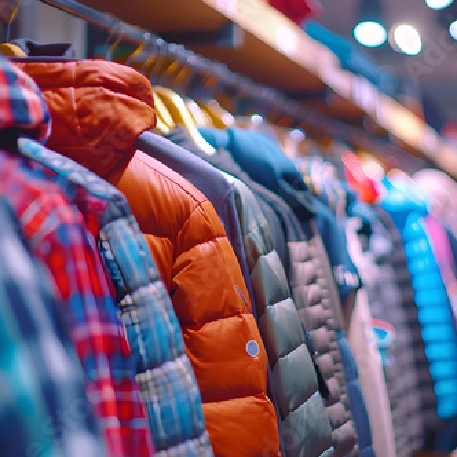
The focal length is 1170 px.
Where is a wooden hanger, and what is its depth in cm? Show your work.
Location: (183, 117)
Endpoints: (157, 86), (212, 154)
Apparent size = √((212 - 157)² + (154 - 86)²) = 87 px
True size ≈ 18.5 cm
Distance = focal length × true size / apparent size = 1170 × 18.5 / 87 = 248.8 cm
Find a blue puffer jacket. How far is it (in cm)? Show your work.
Location: (428, 299)
Endpoints: (401, 183), (456, 415)
Apparent size = √((456 - 401)² + (415 - 183)²) = 238 px
True size ≈ 70.5 cm
Distance = focal length × true size / apparent size = 1170 × 70.5 / 238 = 346.6 cm
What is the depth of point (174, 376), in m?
1.835
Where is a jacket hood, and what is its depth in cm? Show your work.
Location: (94, 109)
Endpoints: (19, 58), (134, 149)
Apparent size = √((134 - 19)² + (149 - 58)²) = 147 px
True size ≈ 24.2 cm
Distance = focal length × true size / apparent size = 1170 × 24.2 / 147 = 192.6 cm
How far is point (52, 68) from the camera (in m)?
1.939
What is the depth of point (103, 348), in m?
1.707
